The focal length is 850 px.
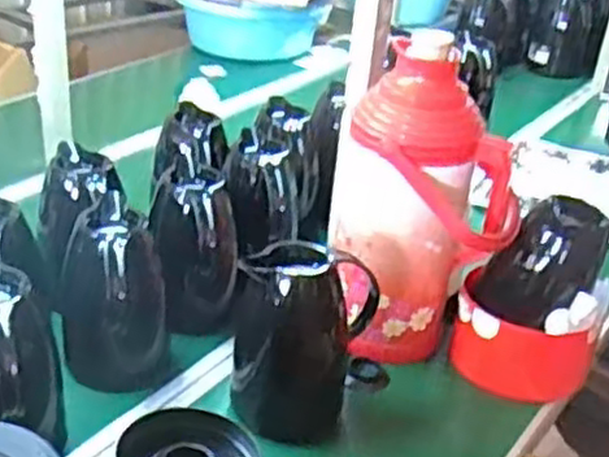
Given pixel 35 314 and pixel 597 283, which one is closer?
pixel 35 314

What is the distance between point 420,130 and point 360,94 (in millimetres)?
111

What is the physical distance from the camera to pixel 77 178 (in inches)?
41.17

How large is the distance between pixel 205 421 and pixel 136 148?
0.841 metres

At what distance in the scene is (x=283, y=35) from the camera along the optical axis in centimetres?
221.1

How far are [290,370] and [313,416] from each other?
0.062 meters

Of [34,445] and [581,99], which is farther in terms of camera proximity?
[581,99]

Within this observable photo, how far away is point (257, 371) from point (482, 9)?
1.518 meters

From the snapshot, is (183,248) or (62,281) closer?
(62,281)

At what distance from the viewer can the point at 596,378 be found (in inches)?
62.28

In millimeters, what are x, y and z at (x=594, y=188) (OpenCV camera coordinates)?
(532, -70, 1609)

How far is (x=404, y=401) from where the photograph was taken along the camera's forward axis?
115.1 centimetres

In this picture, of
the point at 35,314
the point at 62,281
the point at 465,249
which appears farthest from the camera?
the point at 465,249

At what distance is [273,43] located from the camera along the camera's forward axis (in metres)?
2.208

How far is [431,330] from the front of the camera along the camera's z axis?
3.596 ft

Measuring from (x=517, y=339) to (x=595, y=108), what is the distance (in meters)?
1.259

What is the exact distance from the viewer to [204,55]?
7.335 ft

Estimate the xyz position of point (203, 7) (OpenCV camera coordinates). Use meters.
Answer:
(-0.257, -0.555, 2.169)

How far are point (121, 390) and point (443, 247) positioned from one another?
41.7cm

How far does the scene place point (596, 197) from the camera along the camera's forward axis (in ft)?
5.207

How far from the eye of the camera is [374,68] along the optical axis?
41.91 inches

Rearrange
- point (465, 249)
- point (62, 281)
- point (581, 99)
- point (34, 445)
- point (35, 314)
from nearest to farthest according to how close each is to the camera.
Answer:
point (34, 445) < point (35, 314) < point (62, 281) < point (465, 249) < point (581, 99)

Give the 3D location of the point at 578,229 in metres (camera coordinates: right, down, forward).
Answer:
(0.316, 0.002, 1.004)
